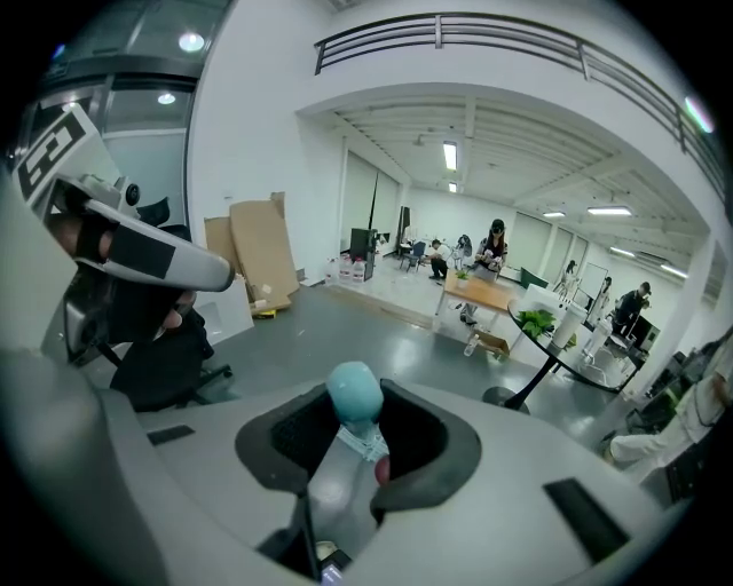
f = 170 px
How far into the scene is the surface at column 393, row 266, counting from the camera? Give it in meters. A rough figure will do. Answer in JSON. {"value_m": 4.3}
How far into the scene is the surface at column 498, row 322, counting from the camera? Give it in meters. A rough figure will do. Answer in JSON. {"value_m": 2.3}
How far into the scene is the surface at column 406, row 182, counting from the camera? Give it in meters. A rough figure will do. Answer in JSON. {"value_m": 4.5}
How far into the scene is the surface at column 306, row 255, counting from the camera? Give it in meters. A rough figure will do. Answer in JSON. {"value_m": 2.4}
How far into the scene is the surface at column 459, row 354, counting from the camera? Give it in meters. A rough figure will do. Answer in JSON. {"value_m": 1.4}
